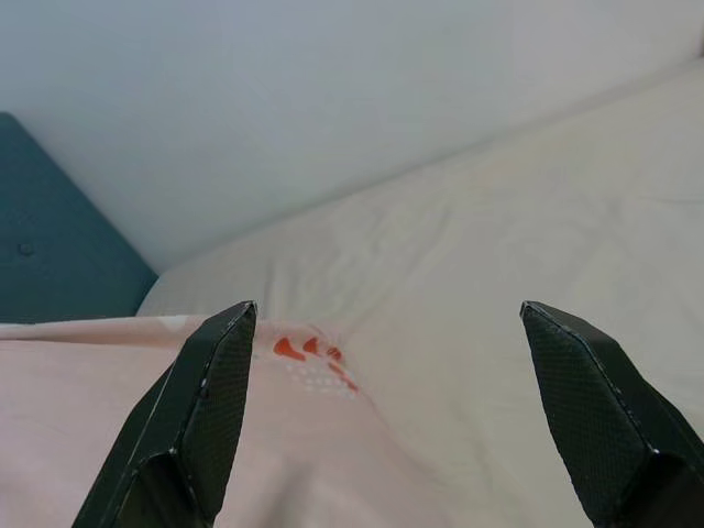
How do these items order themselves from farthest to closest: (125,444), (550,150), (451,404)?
(550,150), (451,404), (125,444)

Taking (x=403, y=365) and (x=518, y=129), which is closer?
(x=403, y=365)

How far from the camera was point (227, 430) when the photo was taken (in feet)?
0.281

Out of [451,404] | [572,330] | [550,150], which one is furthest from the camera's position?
[550,150]

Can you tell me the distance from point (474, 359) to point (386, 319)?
157 mm

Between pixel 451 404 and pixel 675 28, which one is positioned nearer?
pixel 451 404

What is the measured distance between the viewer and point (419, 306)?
647 mm

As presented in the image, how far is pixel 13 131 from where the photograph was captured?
2.901ft

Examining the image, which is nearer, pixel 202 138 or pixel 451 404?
pixel 451 404

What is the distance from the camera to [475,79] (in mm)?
883

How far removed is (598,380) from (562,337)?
1.5 centimetres

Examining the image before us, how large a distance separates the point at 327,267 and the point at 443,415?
390mm

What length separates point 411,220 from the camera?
0.833 metres

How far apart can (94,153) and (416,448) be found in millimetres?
882

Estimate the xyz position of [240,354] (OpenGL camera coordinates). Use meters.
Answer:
(-0.025, -0.021, -0.099)

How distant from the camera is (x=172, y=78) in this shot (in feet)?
2.845

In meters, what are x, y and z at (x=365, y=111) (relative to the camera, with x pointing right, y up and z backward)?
(0.025, 0.297, -0.908)

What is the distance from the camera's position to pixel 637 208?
0.630 meters

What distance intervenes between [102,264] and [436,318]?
0.741m

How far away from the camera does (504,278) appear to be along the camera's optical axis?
0.622 m

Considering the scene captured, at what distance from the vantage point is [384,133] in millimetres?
934

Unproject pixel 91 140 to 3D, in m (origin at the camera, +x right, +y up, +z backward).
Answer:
(-0.545, 0.245, -0.926)

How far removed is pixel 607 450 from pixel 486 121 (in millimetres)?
941
